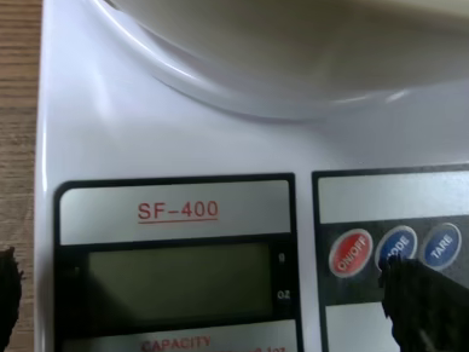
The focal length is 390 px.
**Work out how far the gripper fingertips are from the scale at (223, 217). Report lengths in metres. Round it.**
0.02 m

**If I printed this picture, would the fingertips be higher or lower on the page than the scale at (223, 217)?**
lower

